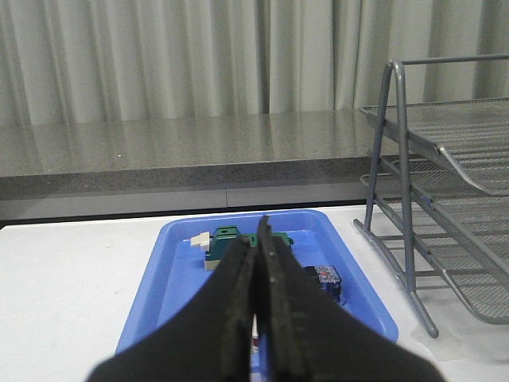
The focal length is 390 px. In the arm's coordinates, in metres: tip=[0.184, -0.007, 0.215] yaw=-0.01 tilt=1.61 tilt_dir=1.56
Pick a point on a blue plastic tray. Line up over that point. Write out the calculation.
Blue plastic tray: at (171, 270)
Going straight down, the gripper lands: below the picture
Offset right in the picture ≈ -0.115 m
Offset up in the picture ≈ 0.370 m
Picture right, in the arm's axes = (cos(yaw), sin(yaw)) = (cos(-0.01), sin(-0.01)) = (1.000, -0.010)
Picture up, in the arm's axes = (-sin(yaw), cos(yaw)) = (0.010, 1.000)
Move = offset right * picture right + offset up * picture up = -0.115 * (1.000, -0.010) + 0.370 * (0.010, 1.000) = (-0.111, 0.371) m
Goal = tip + move = (0.184, -0.007) + (-0.111, 0.371) = (0.073, 0.364) m
Distance to move = sqrt((-0.111)^2 + 0.371^2) = 0.387 m
Lined up already (within 0.02 m)? 0.387 >= 0.02, so no
